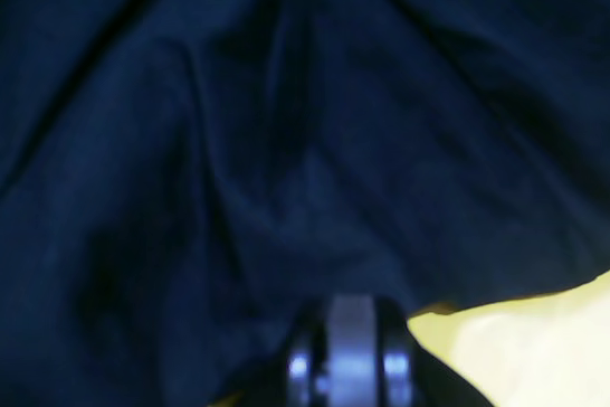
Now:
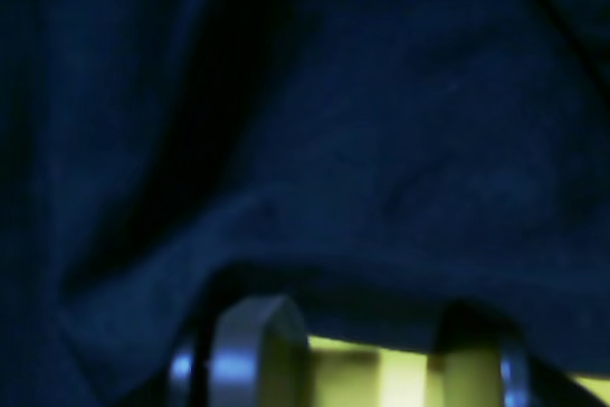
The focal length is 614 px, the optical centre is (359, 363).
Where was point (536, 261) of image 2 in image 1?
[431, 201]
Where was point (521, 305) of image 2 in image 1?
[427, 228]
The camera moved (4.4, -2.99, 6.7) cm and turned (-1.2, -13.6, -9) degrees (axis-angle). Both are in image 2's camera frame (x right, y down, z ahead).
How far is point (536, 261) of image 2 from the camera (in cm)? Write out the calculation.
Match in image 1: (431, 201)
Lens distortion: small
With the camera's turn undone = (431, 201) rotated by (1.2, 13.6, 9) degrees = (614, 202)
Parallax in x = 614 - 536 = 78 px
Pixels from centre = 614 - 359 = 255 px
Depth = (focal length * move right - pixels from centre * move ahead) / parallax = (614 * 4.4 - 255 * 6.7) / 78 = (2701.6 - 1708.5) / 78 = 993.1 / 78 = 12.7 cm
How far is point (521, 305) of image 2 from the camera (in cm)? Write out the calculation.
Match in image 1: (427, 228)
Lens distortion: small
With the camera's turn undone = (427, 228) rotated by (1.2, 13.6, 9) degrees = (605, 231)
Parallax in x = 605 - 521 = 84 px
Pixels from centre = 605 - 359 = 246 px
Depth = (focal length * move right - pixels from centre * move ahead) / parallax = (614 * 4.4 - 246 * 6.7) / 84 = (2701.6 - 1648.2) / 84 = 1053.4 / 84 = 12.5 cm
